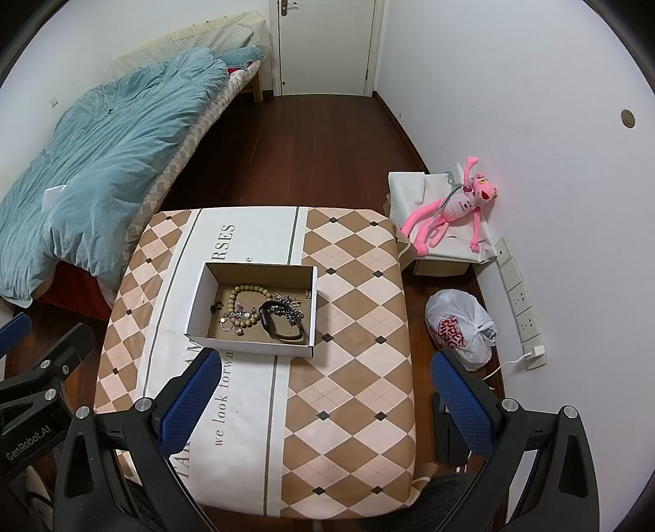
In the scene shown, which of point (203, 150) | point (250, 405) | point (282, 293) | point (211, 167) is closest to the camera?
point (250, 405)

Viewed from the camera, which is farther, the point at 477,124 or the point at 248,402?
the point at 477,124

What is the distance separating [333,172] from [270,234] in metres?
0.964

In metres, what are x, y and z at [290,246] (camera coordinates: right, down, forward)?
(-0.064, -0.060, 0.471)

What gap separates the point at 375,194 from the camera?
48.01 inches

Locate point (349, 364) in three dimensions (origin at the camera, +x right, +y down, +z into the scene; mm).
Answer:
(37, 130, 366)

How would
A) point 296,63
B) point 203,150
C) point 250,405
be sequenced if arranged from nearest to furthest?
point 250,405
point 203,150
point 296,63

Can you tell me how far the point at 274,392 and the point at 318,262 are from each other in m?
0.237

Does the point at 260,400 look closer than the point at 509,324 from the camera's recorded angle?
Yes

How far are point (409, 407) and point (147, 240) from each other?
62.1cm

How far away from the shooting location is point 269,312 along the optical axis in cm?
40.2

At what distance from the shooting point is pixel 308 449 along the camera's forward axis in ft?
0.979

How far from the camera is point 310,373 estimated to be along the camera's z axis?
35.8 cm

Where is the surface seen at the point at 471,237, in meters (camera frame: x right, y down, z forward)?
(0.542, -0.150, 0.815)

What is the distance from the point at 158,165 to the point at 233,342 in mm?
602

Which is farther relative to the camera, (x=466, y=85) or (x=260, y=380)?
(x=466, y=85)

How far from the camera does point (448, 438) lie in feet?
2.092

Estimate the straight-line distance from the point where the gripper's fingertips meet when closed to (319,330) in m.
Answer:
0.267

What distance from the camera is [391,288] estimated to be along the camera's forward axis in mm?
432

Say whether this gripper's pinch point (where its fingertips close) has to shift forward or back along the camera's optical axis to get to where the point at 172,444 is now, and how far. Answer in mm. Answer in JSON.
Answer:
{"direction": "back", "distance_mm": 71}

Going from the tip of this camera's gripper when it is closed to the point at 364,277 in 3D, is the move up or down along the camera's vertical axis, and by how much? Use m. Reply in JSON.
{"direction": "up", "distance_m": 0.039}

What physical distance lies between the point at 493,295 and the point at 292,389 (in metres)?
0.790

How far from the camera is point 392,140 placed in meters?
1.531

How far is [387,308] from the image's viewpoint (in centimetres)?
41.3

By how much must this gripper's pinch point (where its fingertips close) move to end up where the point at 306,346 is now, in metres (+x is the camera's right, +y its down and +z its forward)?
(-0.024, 0.049, 0.179)

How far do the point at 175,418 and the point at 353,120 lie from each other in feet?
6.741

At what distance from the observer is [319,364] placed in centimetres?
36.5
